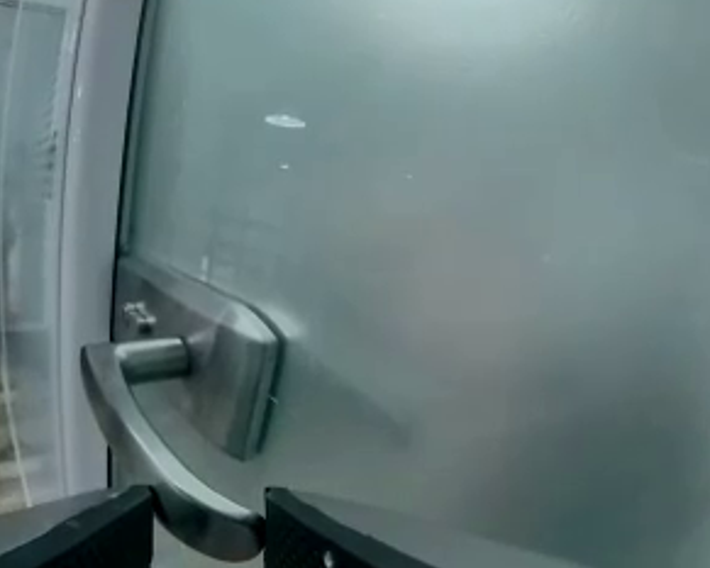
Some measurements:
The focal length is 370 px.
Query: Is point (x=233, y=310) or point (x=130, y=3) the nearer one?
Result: Point (x=233, y=310)
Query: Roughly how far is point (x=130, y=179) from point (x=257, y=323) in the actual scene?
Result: 0.151m
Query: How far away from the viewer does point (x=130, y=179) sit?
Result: 0.211m
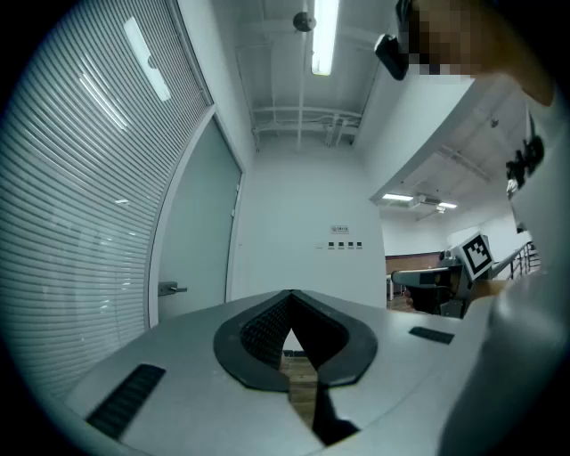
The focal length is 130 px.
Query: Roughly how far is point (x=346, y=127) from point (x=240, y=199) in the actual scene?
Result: 1.879m
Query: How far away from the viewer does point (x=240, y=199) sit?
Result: 1.532m
